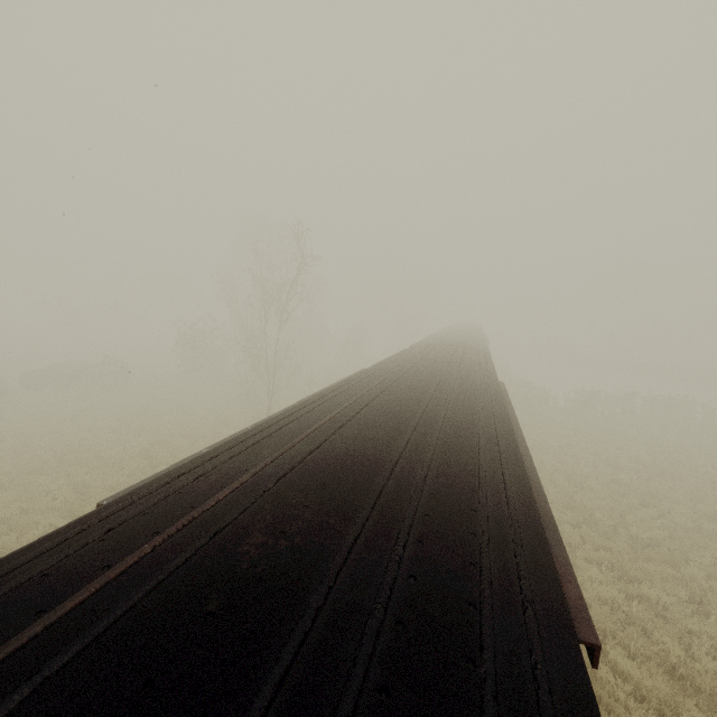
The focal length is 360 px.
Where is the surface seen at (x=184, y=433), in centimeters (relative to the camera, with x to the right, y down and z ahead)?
(-903, 386, 1858)

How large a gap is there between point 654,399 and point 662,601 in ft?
76.8

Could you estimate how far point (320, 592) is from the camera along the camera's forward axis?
72.7 inches

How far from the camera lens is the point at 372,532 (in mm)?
2420

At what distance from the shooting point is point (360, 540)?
2.32 m

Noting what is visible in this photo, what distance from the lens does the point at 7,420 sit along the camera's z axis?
19.1m

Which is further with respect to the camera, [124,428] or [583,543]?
[124,428]

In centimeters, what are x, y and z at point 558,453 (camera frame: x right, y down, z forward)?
(998, 472, 1789)

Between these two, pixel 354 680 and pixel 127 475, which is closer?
pixel 354 680

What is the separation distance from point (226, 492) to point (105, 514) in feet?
2.93

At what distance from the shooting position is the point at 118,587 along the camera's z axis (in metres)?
1.89

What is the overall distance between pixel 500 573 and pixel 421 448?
5.60 ft

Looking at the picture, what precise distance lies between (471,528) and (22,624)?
2.63m

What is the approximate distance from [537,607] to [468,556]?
0.45 meters

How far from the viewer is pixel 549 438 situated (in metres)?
19.4

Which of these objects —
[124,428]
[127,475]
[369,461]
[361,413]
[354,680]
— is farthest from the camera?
[124,428]

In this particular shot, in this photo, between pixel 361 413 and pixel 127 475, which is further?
pixel 127 475

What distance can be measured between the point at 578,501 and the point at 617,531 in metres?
1.50

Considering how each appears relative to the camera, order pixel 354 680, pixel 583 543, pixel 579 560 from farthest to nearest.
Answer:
pixel 583 543 → pixel 579 560 → pixel 354 680

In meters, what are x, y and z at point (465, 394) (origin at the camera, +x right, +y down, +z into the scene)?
(2.02, 0.69, 6.77)

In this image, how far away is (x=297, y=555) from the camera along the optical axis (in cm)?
213

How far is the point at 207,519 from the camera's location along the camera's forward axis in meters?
2.51
